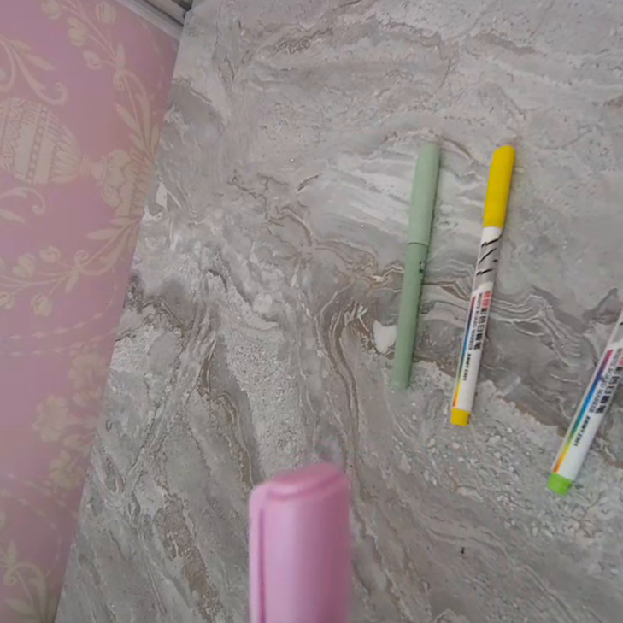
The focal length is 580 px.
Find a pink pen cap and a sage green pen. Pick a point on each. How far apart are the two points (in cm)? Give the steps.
Pink pen cap: pixel (299, 505), depth: about 8.1 cm
Sage green pen: pixel (425, 188), depth: about 34.2 cm
Gap across the image: about 13.5 cm
Depth gap = 34.2 - 8.1 = 26.1 cm
Total distance = sqrt(gap across the image^2 + depth gap^2) = sqrt(13.5^2 + 26.1^2) = 29.4 cm
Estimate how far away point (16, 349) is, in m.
0.639
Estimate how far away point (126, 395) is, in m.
0.597
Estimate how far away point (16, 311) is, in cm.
63.4
